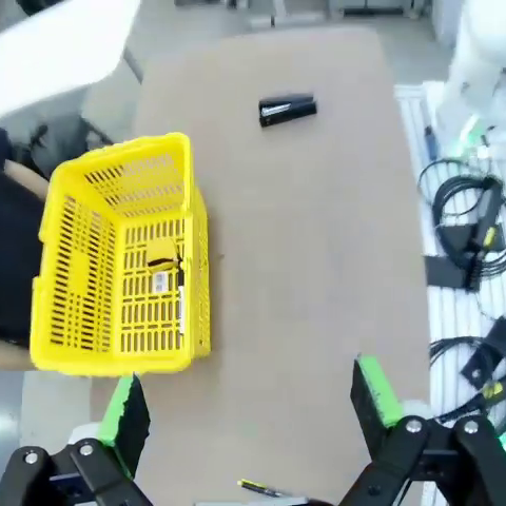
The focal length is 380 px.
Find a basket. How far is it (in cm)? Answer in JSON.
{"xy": [124, 258], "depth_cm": 73.3}
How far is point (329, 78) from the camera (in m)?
0.746
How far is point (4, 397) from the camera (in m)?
1.753
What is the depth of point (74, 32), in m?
1.118
